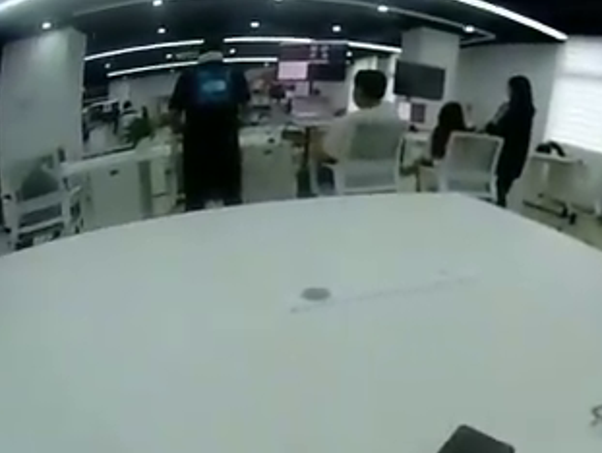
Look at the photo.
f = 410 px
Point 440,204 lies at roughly 1105 mm from the camera.
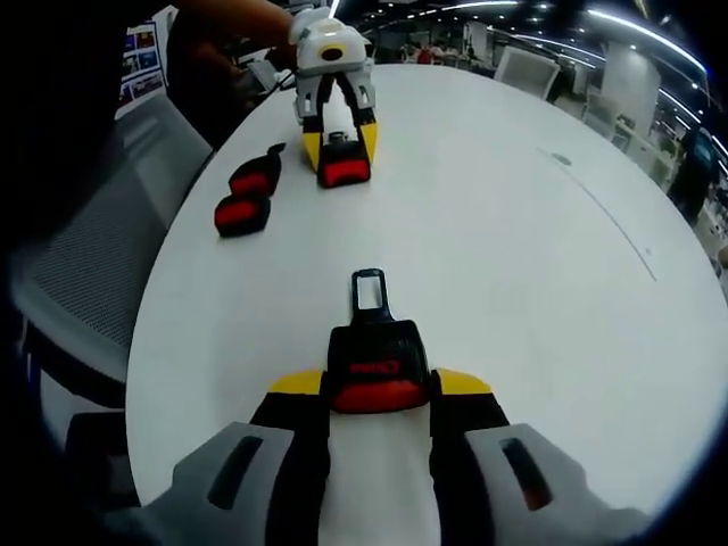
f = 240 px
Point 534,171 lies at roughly 260 mm from the camera.
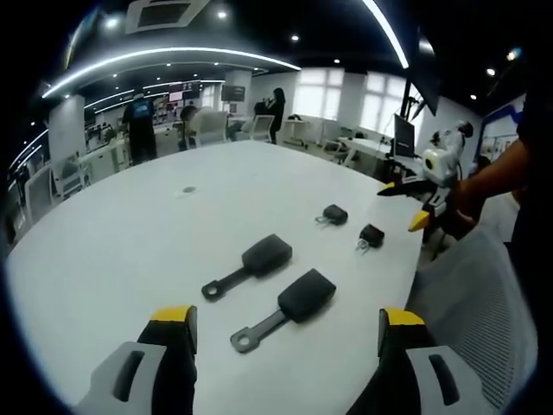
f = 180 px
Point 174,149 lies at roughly 2436 mm from the camera.
